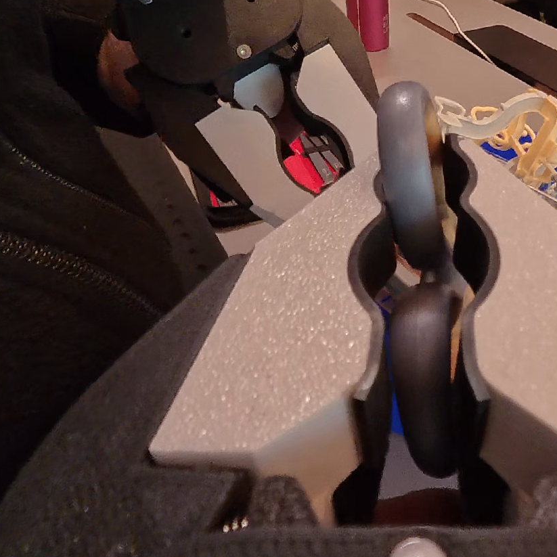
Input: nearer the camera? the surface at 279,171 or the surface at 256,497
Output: surface at 256,497
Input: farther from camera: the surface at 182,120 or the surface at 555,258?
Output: surface at 182,120
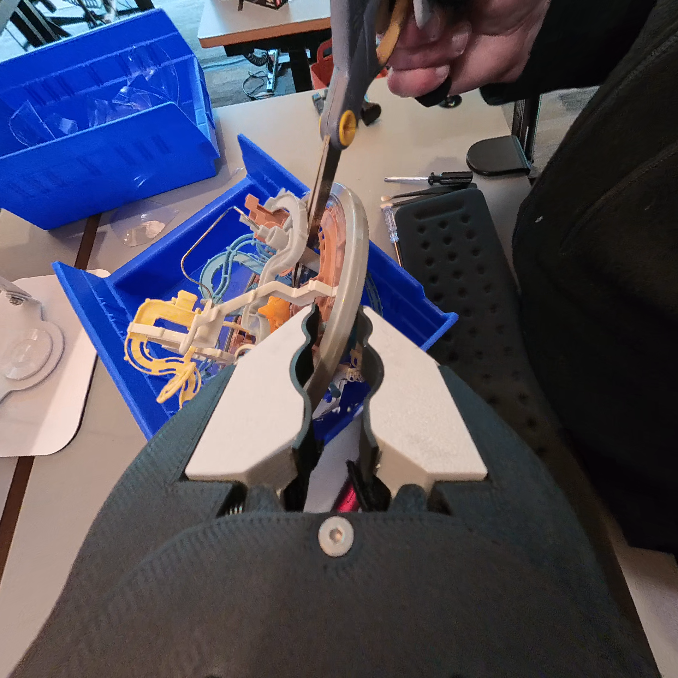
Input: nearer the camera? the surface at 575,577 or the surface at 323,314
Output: surface at 575,577
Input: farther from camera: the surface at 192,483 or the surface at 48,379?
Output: surface at 48,379
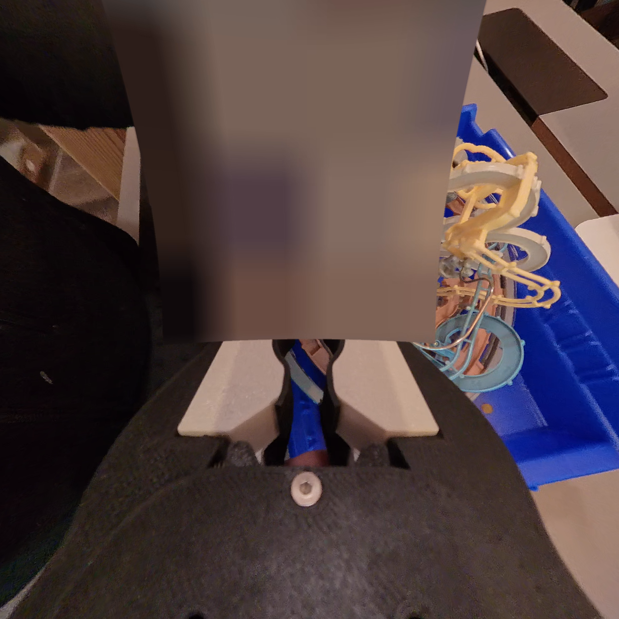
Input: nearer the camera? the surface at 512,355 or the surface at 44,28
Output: surface at 512,355
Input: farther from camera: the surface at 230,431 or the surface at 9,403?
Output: surface at 9,403
